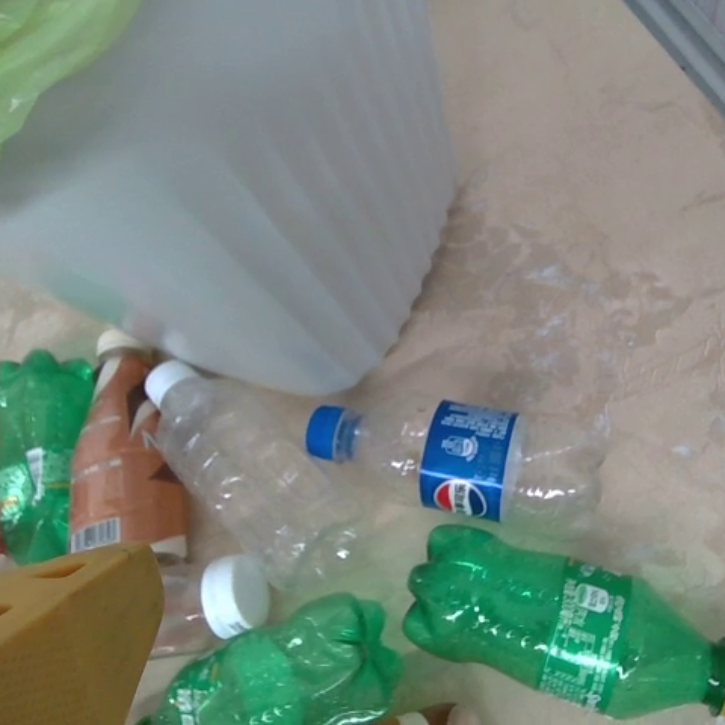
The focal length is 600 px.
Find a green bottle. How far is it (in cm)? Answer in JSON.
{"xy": [586, 635], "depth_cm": 25.0}
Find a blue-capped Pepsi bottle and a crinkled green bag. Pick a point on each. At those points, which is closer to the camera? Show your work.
Blue-capped Pepsi bottle: pixel (506, 467), depth ~ 28.6 cm
Crinkled green bag: pixel (29, 44), depth ~ 10.5 cm
Comparison: 10.5 < 28.6
Closer: crinkled green bag
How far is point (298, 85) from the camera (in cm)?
18.8
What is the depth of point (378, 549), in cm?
33.7
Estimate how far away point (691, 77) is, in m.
0.407
